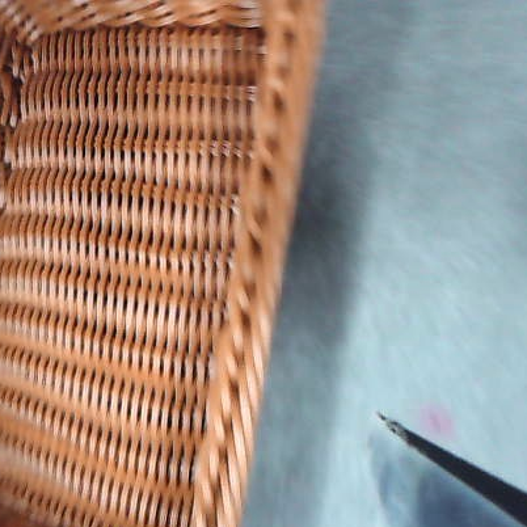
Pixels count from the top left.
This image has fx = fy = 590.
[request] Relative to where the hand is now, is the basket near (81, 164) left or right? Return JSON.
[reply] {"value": "left"}
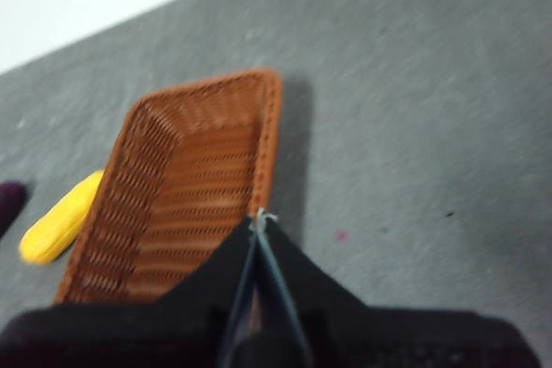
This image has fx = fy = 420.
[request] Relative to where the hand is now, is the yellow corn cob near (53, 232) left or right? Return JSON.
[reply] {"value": "left"}
